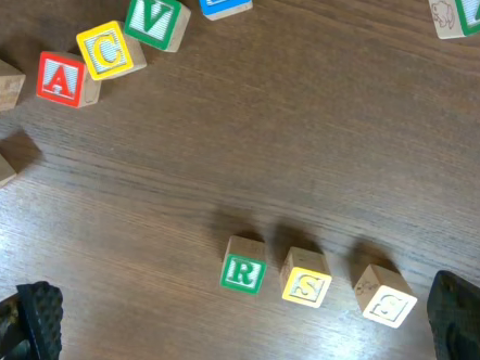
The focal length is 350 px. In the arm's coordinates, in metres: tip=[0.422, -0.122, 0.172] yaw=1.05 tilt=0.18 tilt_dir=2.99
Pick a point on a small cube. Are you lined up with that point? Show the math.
Small cube: at (387, 299)
Where the gripper would land: (248, 153)
Error right in the image ≈ 0.107 m
Error up in the image ≈ -0.105 m
Image right, in the arm's axes = (cos(yaw), sin(yaw)) = (cos(1.05), sin(1.05)) = (0.498, 0.867)
Image up, in the arm's axes = (-sin(yaw), cos(yaw)) = (-0.867, 0.498)
Move = error right × image right + error up × image up = 0.107 × (0.498, 0.867) + (-0.105) × (-0.867, 0.498) = (0.144, 0.040) m
New position = tip + move = (0.422, -0.122) + (0.144, 0.040) = (0.566, -0.082) m
Length of the move = √(0.144² + 0.040²) = 0.149 m
Lined up (within 0.02 m)? 0.149 ≥ 0.02, so no
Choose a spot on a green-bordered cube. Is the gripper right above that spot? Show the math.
Green-bordered cube: at (474, 3)
Where the gripper would land: (248, 153)
Error right in the image ≈ 0.128 m
Error up in the image ≈ 0.099 m
Image right, in the arm's axes = (cos(yaw), sin(yaw)) = (cos(1.05), sin(1.05)) = (0.498, 0.867)
Image up, in the arm's axes = (-sin(yaw), cos(yaw)) = (-0.867, 0.498)
Move = error right × image right + error up × image up = 0.128 × (0.498, 0.867) + 0.099 × (-0.867, 0.498) = (-0.022, 0.160) m
New position = tip + move = (0.422, -0.122) + (-0.022, 0.160) = (0.400, 0.038) m
Length of the move = √((-0.022)² + 0.160²) = 0.162 m
Lined up (within 0.02 m)? 0.162 ≥ 0.02, so no
